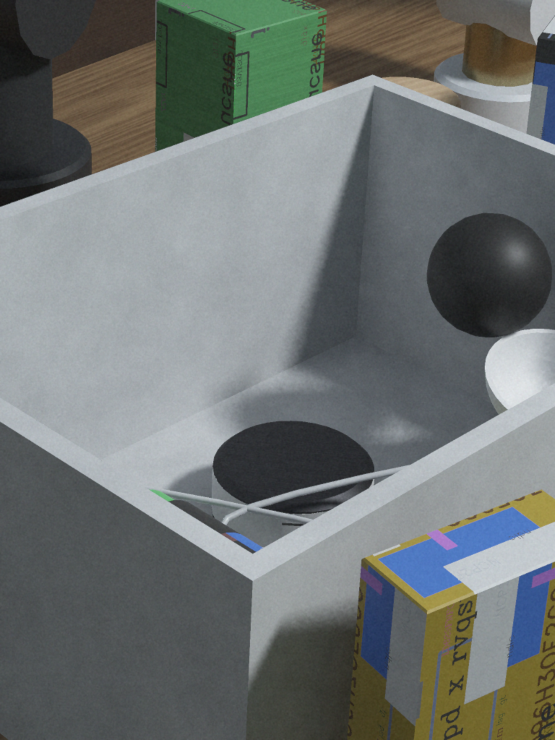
Find which of the spot at pixel [50, 173] and the ball located at [489, 274] lies farther from the camera.
The spot at pixel [50, 173] sits farther back.

Please compute the straight-line distance between the ball located at [489, 274] and the spot at pixel [49, 319].
I'd say 22.8 cm.

Of the spot at pixel [63, 178] and the spot at pixel [540, 313], which one is farther from the camera?
the spot at pixel [63, 178]

Does the spot at pixel [32, 678] appear deeper in the image than the spot at pixel [49, 319]?
nope

For this image, determine the depth of the can located at [285, 470].
96.4 cm, roughly.

distance from camera to the spot at pixel [307, 271]?
About 110.0 cm.

Camera distance of the spot at pixel [11, 661]?
Estimated at 80.8 cm.

